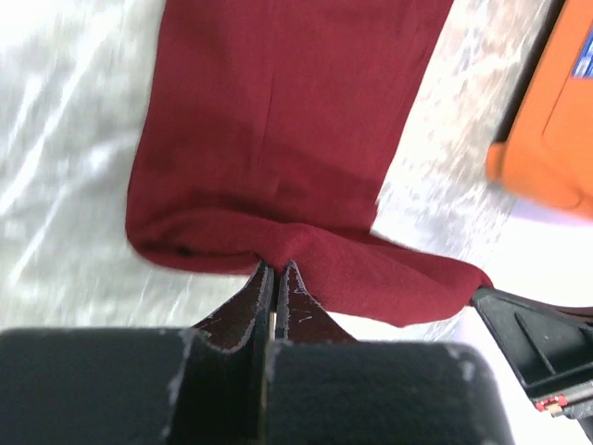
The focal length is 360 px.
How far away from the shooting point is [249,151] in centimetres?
25.8

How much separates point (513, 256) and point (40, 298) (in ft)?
2.497

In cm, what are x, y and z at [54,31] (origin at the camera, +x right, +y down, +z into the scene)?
(-11.4, -9.1, 17.0)

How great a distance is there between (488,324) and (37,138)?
0.323 metres

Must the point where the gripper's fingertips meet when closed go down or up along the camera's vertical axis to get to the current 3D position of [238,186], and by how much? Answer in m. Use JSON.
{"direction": "up", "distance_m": 0.045}

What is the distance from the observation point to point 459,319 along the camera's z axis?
74.4 cm

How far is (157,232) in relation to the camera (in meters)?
0.229

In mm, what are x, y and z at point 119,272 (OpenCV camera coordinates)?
(-114, 31, 235)

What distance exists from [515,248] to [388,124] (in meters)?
0.515

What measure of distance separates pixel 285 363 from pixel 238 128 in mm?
230

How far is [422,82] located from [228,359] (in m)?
0.379

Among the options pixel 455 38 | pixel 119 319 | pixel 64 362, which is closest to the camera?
pixel 64 362

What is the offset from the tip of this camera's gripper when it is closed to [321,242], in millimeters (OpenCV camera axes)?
(19, -9, 34)

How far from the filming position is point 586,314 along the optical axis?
275mm

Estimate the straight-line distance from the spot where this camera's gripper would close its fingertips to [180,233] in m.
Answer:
0.108

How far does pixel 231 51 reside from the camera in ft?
0.720

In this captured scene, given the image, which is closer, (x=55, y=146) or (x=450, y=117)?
(x=55, y=146)

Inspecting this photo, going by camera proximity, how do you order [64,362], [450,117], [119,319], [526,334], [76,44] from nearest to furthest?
1. [64,362]
2. [76,44]
3. [119,319]
4. [526,334]
5. [450,117]

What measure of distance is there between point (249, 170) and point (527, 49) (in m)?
0.454

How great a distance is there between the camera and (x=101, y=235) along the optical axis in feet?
0.716

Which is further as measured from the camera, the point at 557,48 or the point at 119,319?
the point at 557,48

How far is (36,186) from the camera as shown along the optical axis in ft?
0.617

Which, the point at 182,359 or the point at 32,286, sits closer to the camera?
the point at 182,359

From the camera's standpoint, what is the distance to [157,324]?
0.267 metres

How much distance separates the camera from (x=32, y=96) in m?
0.174

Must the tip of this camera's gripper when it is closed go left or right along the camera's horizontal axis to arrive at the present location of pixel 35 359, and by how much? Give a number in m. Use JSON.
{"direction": "left", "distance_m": 0.017}

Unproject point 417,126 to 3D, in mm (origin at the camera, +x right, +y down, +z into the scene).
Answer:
(131, -105, 386)
